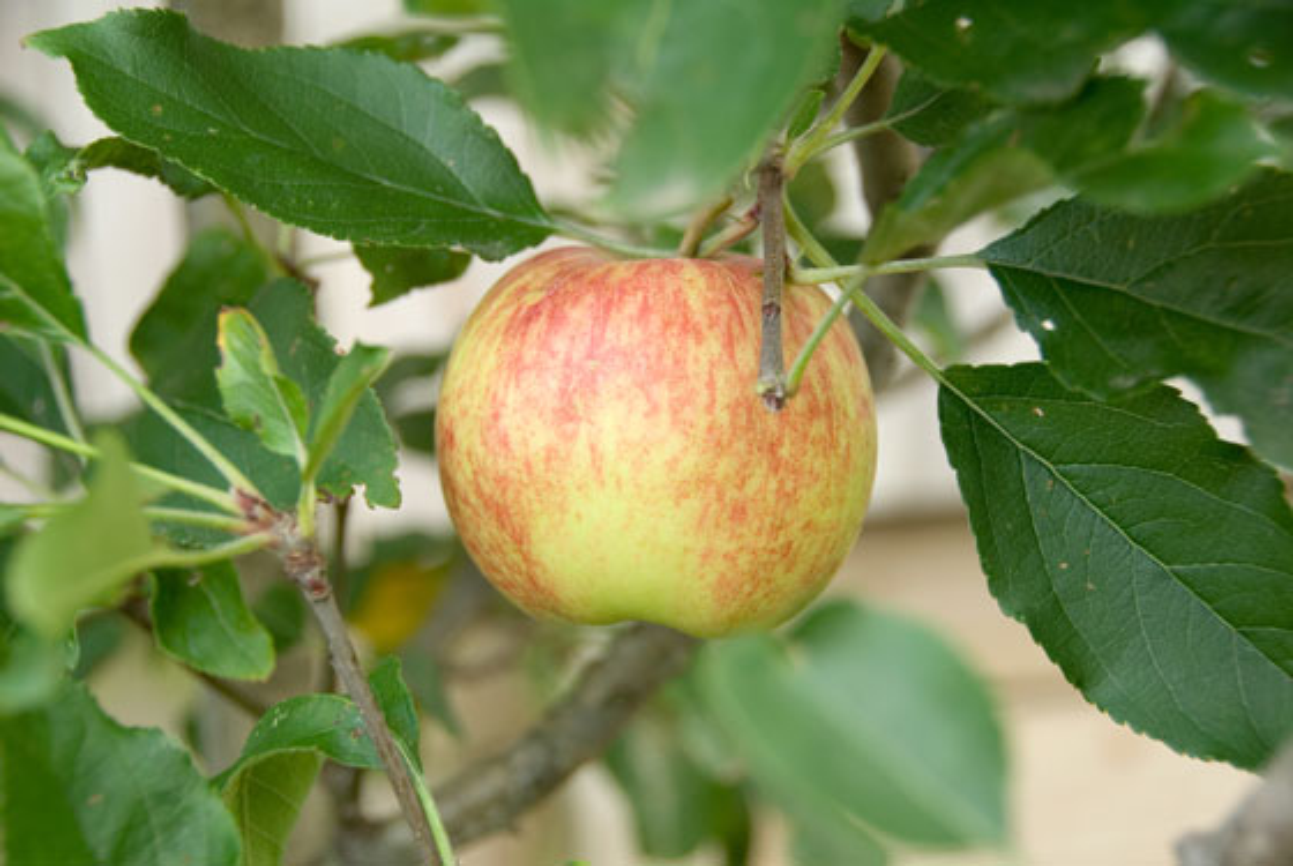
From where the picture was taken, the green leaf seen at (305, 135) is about 34.9 cm away.
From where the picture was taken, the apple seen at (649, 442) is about 33.1 cm away.
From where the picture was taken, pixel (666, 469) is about 33.1 cm away.
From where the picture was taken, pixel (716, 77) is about 25.4 cm away.
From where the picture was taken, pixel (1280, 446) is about 30.9 cm away.
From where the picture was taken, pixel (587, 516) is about 33.6 cm away.
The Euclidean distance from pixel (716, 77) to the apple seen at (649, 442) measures 8.9 cm.
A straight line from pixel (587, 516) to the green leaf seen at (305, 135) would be 8.0 cm long.
